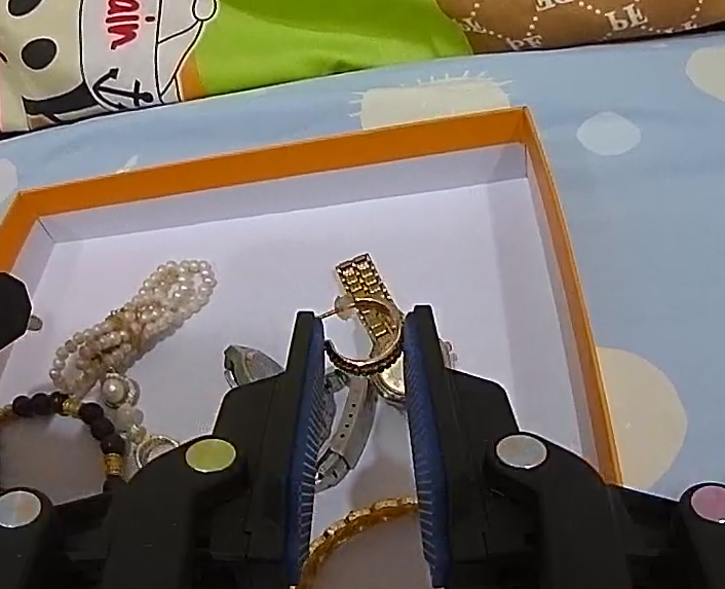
Which is further into the scene, the surface at (352, 152) or the surface at (434, 524)?
Answer: The surface at (352, 152).
Let me know the depth of the surface at (541, 543).
Answer: 6.8 centimetres.
Tell me the distance from the viewpoint to the gold watch seen at (367, 283).
Answer: 20.4 centimetres.
